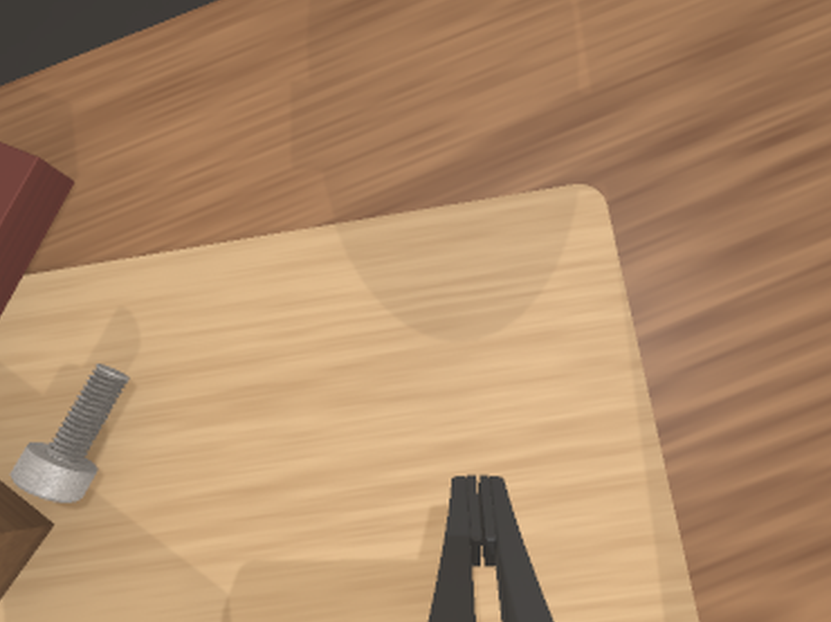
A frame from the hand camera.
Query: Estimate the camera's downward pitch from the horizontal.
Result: about 75°
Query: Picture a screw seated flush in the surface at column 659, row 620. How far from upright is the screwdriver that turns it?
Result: about 0°
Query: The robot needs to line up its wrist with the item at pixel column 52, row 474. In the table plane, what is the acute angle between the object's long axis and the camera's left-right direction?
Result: about 64°
